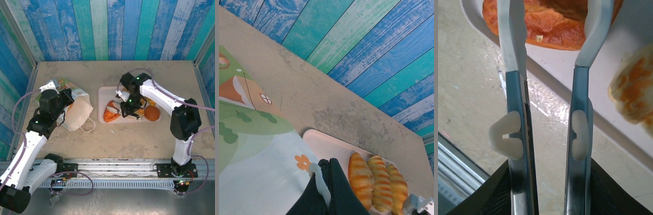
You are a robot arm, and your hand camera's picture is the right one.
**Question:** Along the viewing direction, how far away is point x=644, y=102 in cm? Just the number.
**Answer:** 12.0

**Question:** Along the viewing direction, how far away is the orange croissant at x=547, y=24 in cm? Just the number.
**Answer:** 13.7

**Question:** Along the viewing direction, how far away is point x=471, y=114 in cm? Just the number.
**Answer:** 24.1

